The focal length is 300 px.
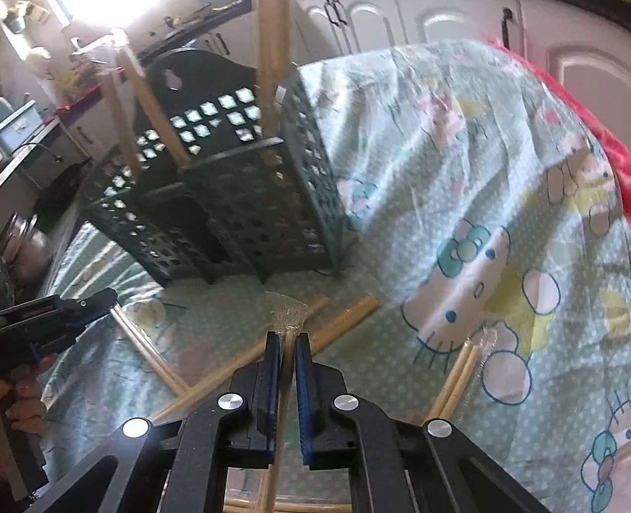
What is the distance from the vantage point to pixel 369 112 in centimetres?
32.1

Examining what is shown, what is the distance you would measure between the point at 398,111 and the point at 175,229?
266 millimetres

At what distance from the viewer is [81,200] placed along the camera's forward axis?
0.176 meters

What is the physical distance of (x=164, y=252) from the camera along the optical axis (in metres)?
0.219

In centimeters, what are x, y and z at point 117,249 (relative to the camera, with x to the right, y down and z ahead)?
(-24.6, -1.1, 32.0)

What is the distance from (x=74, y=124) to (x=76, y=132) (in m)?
0.045

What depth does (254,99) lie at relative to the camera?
0.592 ft

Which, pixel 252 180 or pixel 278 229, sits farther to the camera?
pixel 278 229

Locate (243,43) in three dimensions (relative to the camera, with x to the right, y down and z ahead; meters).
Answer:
(-0.317, -1.030, 1.162)

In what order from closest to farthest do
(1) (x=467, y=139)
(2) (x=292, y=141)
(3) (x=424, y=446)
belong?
(3) (x=424, y=446) < (2) (x=292, y=141) < (1) (x=467, y=139)

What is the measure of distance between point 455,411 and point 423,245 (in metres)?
0.110

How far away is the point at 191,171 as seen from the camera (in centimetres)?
14.6

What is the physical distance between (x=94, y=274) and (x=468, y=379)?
398 mm

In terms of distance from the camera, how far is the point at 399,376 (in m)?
0.152

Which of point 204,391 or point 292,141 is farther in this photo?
point 204,391

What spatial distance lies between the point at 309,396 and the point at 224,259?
0.160 meters

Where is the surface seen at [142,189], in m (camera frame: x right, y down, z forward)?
(-0.110, -0.044, 0.170)

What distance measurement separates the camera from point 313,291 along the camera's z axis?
0.667 feet

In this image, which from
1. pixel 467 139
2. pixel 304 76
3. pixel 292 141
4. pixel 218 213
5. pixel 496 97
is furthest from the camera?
pixel 304 76

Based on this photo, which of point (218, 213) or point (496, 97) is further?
point (496, 97)

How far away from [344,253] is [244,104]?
125 millimetres

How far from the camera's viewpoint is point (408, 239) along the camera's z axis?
8.06 inches

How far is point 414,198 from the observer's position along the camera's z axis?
0.224 m
